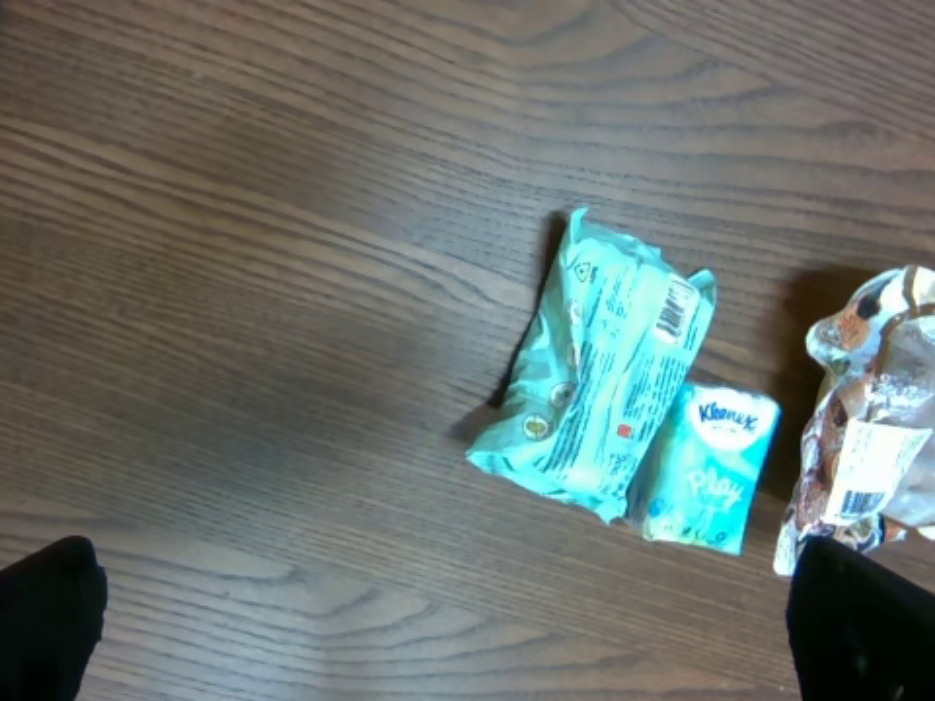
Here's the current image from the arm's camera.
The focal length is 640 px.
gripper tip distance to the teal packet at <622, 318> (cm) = 20
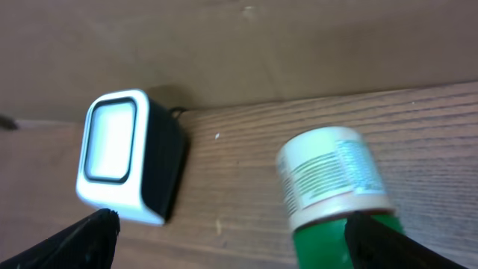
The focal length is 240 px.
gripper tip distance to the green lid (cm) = 6
